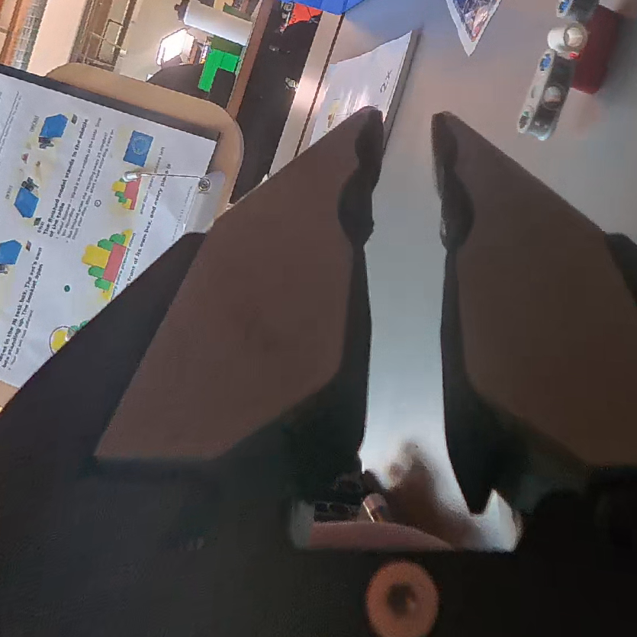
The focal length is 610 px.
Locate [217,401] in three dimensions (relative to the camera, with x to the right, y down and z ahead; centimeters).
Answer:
(-1.0, 0.8, 7.7)

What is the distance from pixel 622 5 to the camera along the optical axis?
140 mm

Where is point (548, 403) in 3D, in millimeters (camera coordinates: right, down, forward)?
(27, 9, 71)

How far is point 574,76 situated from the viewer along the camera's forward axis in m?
0.143

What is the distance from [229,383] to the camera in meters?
0.078

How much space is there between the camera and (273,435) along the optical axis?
7.3 centimetres

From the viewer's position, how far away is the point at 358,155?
110 mm

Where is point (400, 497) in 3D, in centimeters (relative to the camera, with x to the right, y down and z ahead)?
(2.9, 5.4, 21.3)

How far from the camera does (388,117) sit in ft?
1.032

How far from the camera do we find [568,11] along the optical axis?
0.451 feet

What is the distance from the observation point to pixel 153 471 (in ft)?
0.237

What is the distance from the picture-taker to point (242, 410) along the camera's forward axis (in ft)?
0.248
